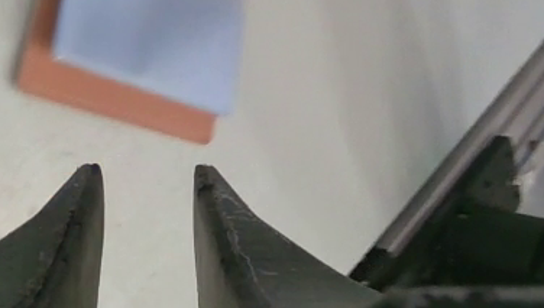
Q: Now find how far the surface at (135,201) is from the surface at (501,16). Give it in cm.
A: 36.6
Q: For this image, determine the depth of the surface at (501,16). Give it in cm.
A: 51.9
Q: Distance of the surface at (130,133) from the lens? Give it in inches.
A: 10.4
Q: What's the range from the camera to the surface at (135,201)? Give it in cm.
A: 27.1
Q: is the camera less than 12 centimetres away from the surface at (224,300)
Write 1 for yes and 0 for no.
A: 1
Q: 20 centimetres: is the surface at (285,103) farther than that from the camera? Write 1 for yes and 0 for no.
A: 1
